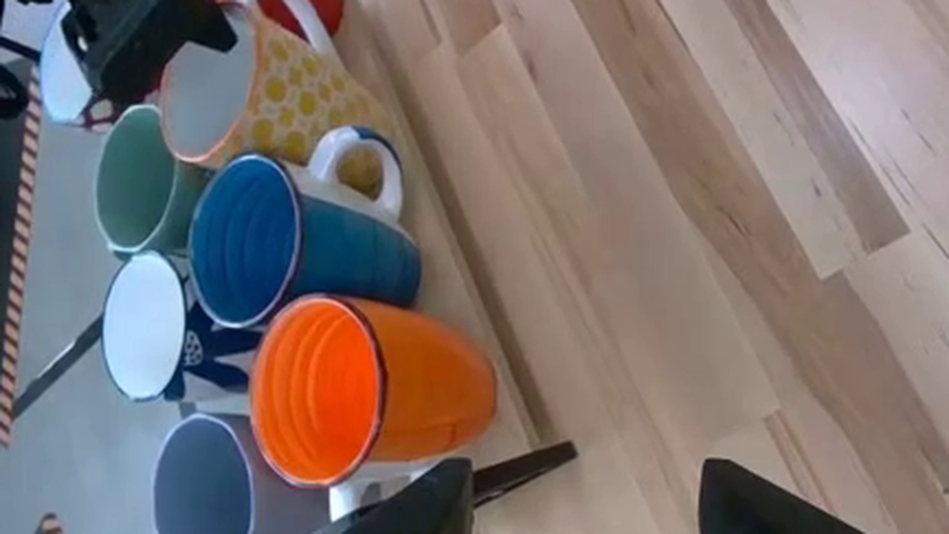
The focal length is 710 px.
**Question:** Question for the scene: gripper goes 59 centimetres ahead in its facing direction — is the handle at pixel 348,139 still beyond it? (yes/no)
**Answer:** No

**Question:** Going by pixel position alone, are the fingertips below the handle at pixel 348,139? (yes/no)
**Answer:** Yes.

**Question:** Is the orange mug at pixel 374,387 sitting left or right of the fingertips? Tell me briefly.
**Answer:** Left, I think.

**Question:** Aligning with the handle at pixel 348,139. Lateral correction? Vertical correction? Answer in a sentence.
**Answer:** Shift it 10.2 centimetres left and 4.2 centimetres up.

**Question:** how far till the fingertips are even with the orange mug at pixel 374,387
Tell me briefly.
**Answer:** 18.1 centimetres forward.

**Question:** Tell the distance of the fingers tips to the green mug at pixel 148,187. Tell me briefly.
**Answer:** About 42.2 centimetres from the green mug at pixel 148,187.

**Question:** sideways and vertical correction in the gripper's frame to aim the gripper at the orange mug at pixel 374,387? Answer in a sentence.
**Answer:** Aligning the claw with the orange mug at pixel 374,387 in the gripper frame takes 7.7 centimetres left and 5.3 centimetres down.

